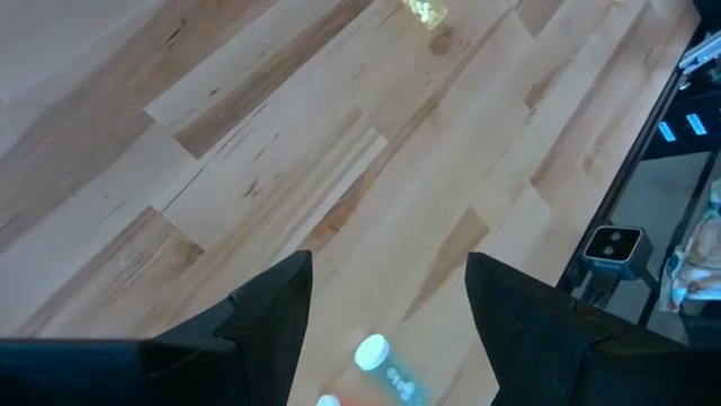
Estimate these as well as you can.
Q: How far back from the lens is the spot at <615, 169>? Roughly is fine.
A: 16 in
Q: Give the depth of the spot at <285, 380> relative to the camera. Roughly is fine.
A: 3 in
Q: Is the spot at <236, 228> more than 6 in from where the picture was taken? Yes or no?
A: Yes
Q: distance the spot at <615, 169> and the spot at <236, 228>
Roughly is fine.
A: 17 in
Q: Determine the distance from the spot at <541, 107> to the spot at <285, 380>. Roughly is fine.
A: 15 in
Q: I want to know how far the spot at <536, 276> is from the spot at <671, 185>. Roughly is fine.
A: 87 in
